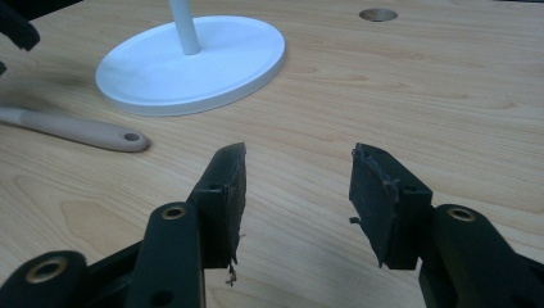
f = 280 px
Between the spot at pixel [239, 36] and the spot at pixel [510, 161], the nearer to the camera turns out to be the spot at pixel [510, 161].
